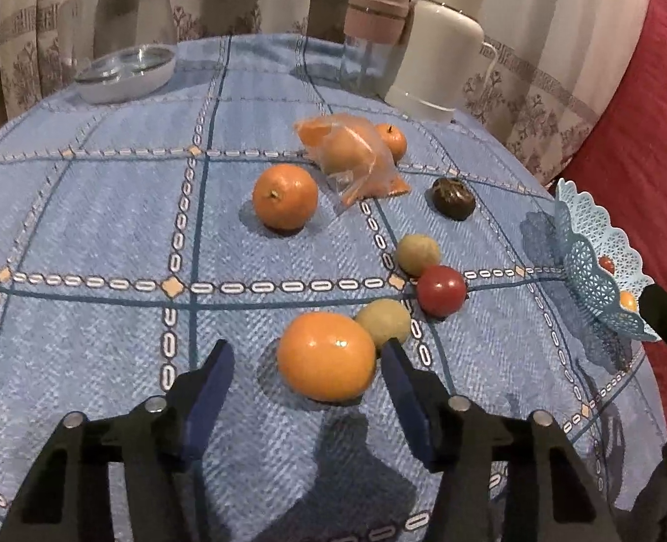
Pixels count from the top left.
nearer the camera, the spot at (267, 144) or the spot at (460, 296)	the spot at (460, 296)
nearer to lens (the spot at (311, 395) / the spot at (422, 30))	the spot at (311, 395)
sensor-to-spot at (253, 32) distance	0.42 m
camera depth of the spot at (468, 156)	0.34 m
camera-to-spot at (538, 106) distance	0.60 m
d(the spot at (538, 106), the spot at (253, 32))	0.74 m
